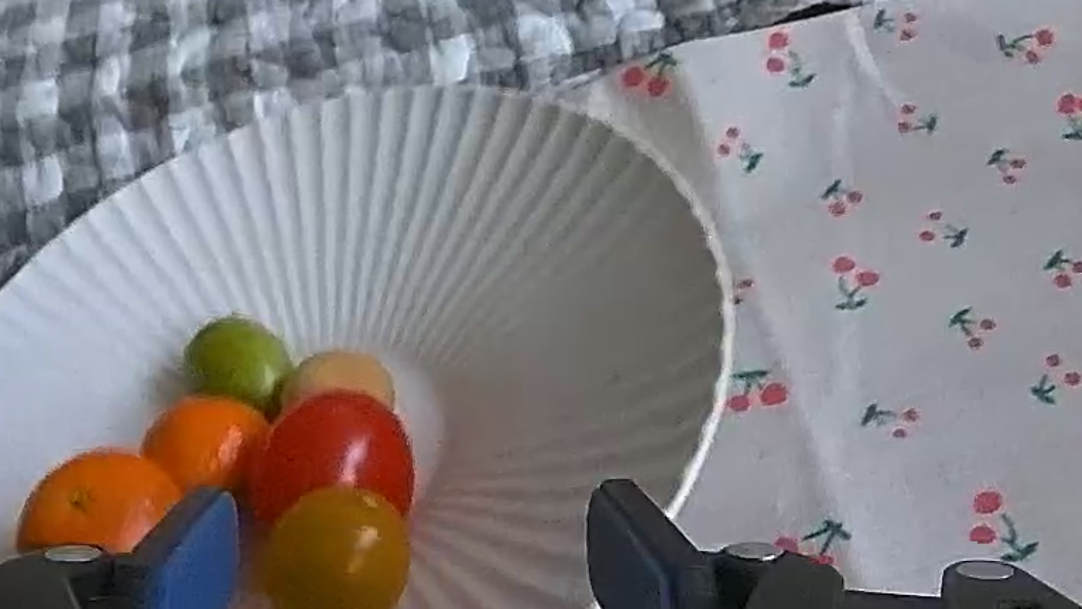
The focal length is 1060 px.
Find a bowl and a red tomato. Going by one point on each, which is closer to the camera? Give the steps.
Bowl: at (534, 279), depth ≈ 26.8 cm
Red tomato: at (338, 438), depth ≈ 22.9 cm
Comparison: 22.9 < 26.8
Answer: red tomato
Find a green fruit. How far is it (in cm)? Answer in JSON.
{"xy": [236, 356], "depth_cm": 27.2}
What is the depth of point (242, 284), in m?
0.31
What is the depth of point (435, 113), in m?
0.31
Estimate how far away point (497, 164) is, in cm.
29.1
